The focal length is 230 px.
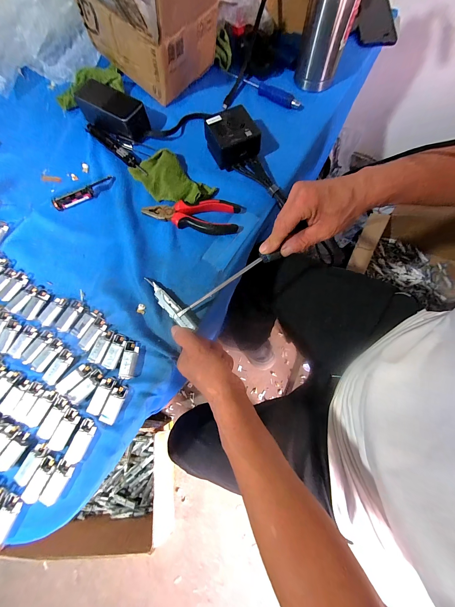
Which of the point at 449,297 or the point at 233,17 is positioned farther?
the point at 449,297

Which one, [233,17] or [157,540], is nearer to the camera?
[233,17]

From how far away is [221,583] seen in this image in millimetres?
760

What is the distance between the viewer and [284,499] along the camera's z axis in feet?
0.736

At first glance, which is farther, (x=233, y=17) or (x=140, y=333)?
(x=233, y=17)

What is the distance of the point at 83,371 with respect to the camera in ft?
1.046

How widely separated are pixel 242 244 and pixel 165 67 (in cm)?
34.6

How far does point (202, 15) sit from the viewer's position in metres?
0.389

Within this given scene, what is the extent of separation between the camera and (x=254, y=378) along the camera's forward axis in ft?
3.047

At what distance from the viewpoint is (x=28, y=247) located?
387 millimetres

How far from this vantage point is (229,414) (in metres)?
0.258

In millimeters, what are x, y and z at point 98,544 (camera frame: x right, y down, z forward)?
(-360, 676, 659)

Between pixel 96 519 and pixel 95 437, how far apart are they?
0.727 meters

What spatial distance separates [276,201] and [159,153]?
0.720 ft

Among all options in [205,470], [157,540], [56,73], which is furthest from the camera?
[157,540]

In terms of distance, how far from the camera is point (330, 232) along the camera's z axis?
0.282m

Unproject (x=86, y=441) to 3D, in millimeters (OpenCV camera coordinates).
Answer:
(-178, 173, 295)

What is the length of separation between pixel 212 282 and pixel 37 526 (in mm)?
368

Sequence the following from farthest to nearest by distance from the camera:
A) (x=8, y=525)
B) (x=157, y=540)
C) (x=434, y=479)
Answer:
(x=157, y=540) > (x=8, y=525) > (x=434, y=479)

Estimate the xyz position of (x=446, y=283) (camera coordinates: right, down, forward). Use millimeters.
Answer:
(832, -74, 894)

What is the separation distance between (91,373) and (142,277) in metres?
0.150

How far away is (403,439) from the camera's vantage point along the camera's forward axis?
0.253 meters

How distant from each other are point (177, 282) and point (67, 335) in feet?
0.577
